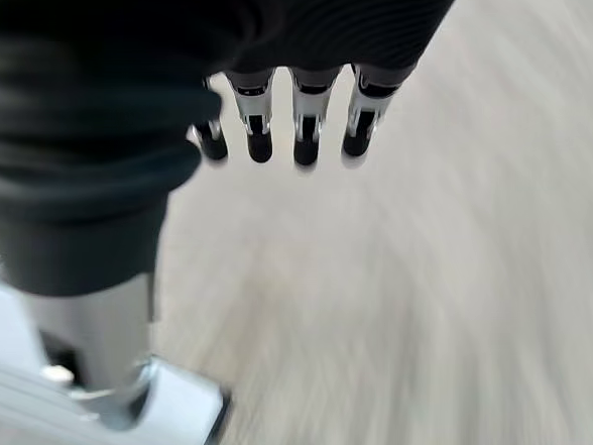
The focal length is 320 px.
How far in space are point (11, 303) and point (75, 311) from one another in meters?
0.249

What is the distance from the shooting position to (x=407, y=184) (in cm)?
54.1

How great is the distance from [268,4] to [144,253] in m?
0.048

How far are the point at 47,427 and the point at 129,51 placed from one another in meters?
0.284

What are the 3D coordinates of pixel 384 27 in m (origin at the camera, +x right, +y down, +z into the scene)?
(0.017, -0.038, 0.065)

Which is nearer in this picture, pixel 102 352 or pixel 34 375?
pixel 102 352

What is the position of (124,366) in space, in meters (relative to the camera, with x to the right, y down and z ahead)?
(-0.057, 0.048, 0.102)

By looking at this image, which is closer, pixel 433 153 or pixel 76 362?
pixel 76 362

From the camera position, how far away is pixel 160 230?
0.219ft

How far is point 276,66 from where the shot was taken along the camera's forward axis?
0.281 ft

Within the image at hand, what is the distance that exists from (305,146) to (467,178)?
44.6 cm

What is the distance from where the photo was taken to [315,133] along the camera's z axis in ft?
0.583

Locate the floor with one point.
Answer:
(458, 309)

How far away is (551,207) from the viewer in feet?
1.752

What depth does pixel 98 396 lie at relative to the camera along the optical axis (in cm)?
10.6

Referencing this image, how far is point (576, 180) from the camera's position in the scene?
0.554 metres

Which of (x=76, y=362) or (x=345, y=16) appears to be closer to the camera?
(x=345, y=16)

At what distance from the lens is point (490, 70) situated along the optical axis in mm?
616
